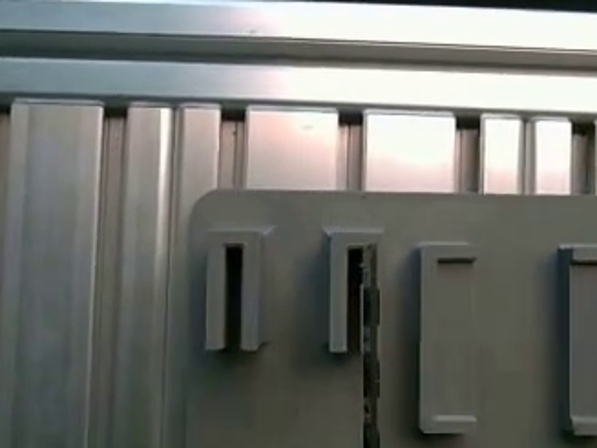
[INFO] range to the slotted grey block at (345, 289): 21.2 cm
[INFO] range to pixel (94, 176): 24.2 cm
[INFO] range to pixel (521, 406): 22.9 cm
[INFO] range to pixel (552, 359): 23.0 cm
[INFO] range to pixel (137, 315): 23.8 cm
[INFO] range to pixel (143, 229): 24.0 cm
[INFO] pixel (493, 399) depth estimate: 23.0 cm
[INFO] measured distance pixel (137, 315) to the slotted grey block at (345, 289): 7.2 cm
